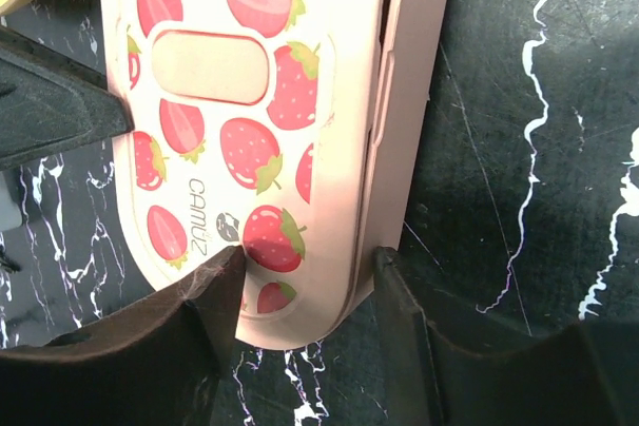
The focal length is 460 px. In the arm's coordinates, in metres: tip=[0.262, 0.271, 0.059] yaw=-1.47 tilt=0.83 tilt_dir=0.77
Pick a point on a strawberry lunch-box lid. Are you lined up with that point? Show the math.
Strawberry lunch-box lid: pixel (244, 55)
Spot straight below the gripper: (305, 257)
Offset right in the picture ≈ -0.012 m
Offset up in the picture ≈ 0.063 m
Picture right, in the arm's axes = (cos(yaw), sin(yaw)) = (cos(-1.47), sin(-1.47)) = (0.101, -0.995)
Picture up, in the arm's axes = (-sin(yaw), cos(yaw)) = (0.995, 0.101)
Move = offset right × picture right + offset up × picture up = -0.012 × (0.101, -0.995) + 0.063 × (0.995, 0.101) = (0.061, 0.018) m
New position = tip + move = (0.262, 0.271) + (0.061, 0.018) = (0.323, 0.289) m
Distance to move = √(0.061² + 0.018²) = 0.064 m
Lined up (within 0.02 m)? 0.064 ≥ 0.02, so no
